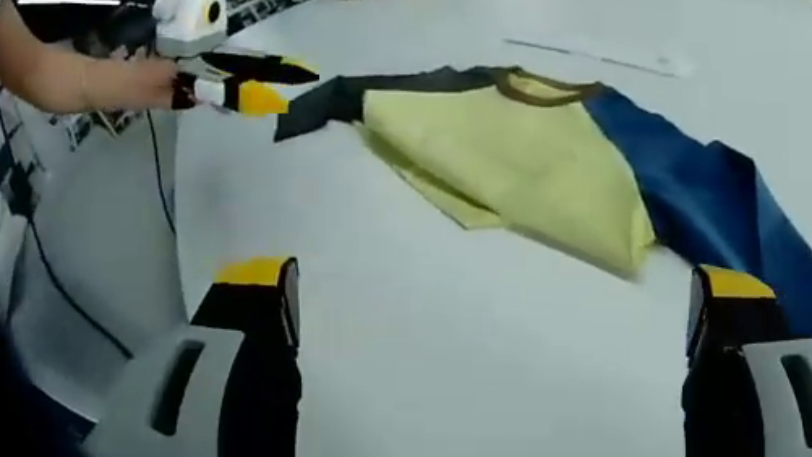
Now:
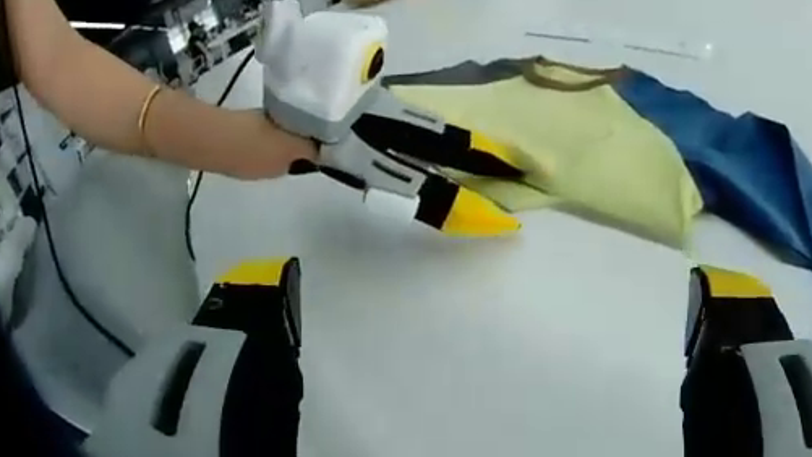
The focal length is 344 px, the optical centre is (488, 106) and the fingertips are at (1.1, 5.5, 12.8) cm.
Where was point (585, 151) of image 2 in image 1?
[547, 171]
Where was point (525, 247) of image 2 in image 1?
[481, 264]
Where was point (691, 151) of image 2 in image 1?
[649, 179]
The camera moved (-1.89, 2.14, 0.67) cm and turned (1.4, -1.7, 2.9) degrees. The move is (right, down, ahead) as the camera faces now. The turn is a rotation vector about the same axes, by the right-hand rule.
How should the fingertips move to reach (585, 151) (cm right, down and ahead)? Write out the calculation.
Same point in image 1: (547, 171)
Lens distortion: small
Without the rotation = (547, 171) rotated by (-1.4, 1.7, -2.9) degrees = (561, 177)
Shift in y = 177 − 151 = 26 px
Pixels from centre = 177 − 106 = 71 px
Depth = (focal length × move down − pixels from centre × move ahead) / shift = (344 × 2.14 − 71 × 0.67) / 26 = (736.16 − 47.57) / 26 = 688.59 / 26 = 26.5 cm
Right of the camera ≈ 7.8 cm
Down from the camera ≈ 3.6 cm
Offset = (right, down, depth) − fingertips = (7.8, 3.6, 26.5) − (1.1, 5.5, 12.8) = (6.7, -1.9, 13.7) cm
Between the fingers? no
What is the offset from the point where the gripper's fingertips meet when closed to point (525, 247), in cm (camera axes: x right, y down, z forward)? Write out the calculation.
Same point in image 1: (481, 264)
Lens distortion: too large to triangulate
Depth by eye ≈ 20.4 cm
Right of the camera ≈ 2.4 cm
Down from the camera ≈ 8.9 cm
Offset = (right, down, depth) − fingertips = (2.4, 8.9, 20.4) − (1.1, 5.5, 12.8) = (1.3, 3.4, 7.6) cm
Between the fingers? no
